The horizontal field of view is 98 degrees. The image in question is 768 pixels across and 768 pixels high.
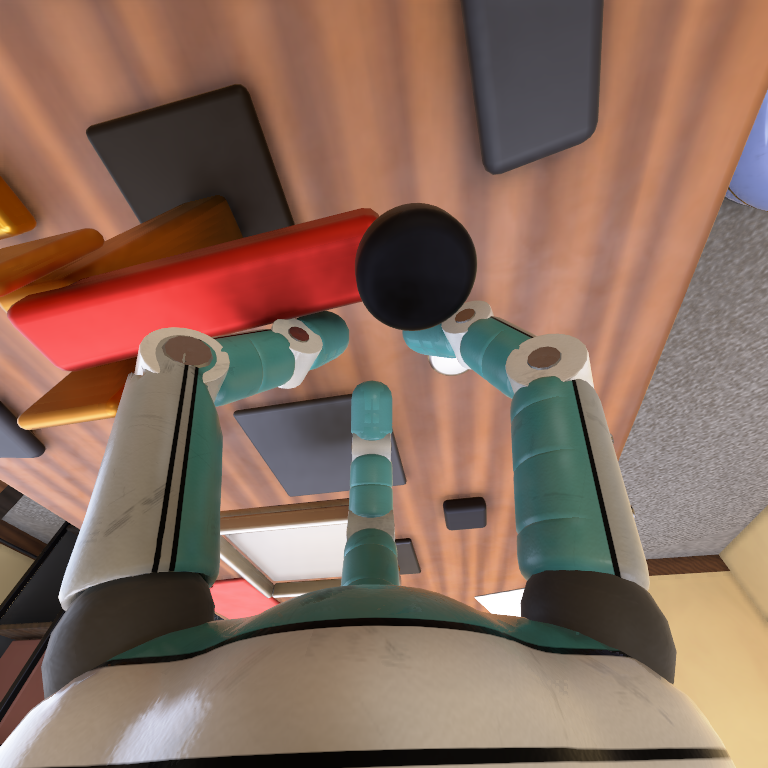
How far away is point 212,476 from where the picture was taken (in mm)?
61

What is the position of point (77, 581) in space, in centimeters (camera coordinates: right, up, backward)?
(-4.0, -2.6, -4.4)

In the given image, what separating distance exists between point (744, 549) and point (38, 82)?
10.325 feet

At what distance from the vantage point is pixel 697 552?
2.168 meters

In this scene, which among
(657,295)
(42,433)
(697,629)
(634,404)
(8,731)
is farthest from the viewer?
(697,629)

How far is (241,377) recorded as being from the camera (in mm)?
83

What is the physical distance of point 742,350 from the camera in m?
1.164

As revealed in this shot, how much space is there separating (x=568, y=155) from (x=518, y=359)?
0.169 meters

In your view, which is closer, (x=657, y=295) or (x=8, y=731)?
(x=657, y=295)

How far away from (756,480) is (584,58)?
2.399 metres

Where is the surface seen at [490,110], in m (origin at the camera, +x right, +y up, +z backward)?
(0.050, 0.128, -0.156)

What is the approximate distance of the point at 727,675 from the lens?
1777mm

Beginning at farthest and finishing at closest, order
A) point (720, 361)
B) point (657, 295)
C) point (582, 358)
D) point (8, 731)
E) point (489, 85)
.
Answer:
point (8, 731) → point (720, 361) → point (657, 295) → point (489, 85) → point (582, 358)

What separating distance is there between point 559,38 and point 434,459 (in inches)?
12.20

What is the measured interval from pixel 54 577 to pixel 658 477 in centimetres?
324.0

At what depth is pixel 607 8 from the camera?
0.147 meters

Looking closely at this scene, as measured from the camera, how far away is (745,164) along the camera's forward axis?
0.683 metres

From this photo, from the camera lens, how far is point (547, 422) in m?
0.065

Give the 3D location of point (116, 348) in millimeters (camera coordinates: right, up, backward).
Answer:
(-81, 11, -101)

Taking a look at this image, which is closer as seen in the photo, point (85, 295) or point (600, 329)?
point (85, 295)

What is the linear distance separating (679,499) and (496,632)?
7.894 feet

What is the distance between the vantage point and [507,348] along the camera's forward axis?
8.6 centimetres

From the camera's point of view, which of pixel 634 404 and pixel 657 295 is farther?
pixel 634 404
